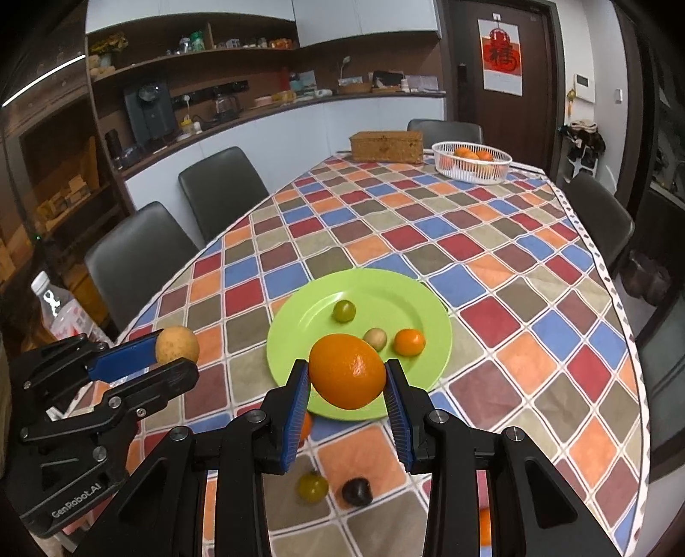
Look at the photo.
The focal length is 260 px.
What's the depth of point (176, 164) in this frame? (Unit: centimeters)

Maybe 83.0 centimeters.

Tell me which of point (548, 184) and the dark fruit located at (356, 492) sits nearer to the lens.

The dark fruit located at (356, 492), it seems.

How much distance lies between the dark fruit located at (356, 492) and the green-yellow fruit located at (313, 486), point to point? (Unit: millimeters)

About 38 millimeters apart.

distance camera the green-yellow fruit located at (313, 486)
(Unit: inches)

The green-yellow fruit located at (313, 486) sits about 7.2 inches away.

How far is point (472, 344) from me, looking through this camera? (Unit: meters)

Approximately 0.295 meters.

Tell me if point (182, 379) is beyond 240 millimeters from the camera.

No.

